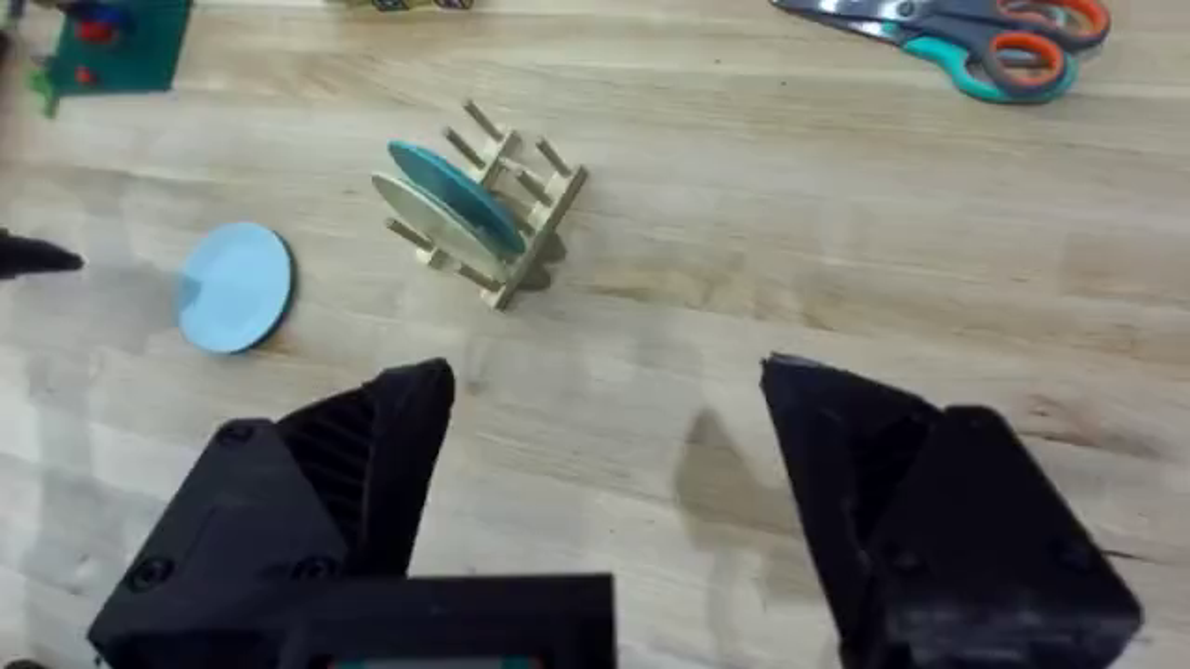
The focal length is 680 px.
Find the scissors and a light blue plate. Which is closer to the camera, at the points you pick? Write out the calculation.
Scissors: pixel (1018, 38), depth ≈ 43.9 cm
Light blue plate: pixel (237, 275), depth ≈ 58.6 cm
Comparison: 43.9 < 58.6
Answer: scissors
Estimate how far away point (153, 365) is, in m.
0.595
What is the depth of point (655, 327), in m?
0.485
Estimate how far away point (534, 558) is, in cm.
47.3
